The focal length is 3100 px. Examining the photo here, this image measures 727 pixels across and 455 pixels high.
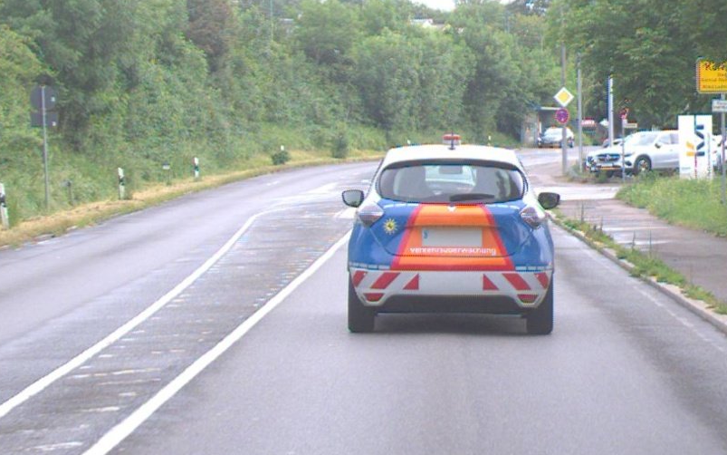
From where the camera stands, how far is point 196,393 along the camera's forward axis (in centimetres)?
1872

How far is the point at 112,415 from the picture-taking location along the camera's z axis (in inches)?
678

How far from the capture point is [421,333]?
24.7m

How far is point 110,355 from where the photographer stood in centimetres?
2245

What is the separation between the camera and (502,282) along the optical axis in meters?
24.4

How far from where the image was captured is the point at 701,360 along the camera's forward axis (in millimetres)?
21998

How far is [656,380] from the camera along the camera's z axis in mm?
20229
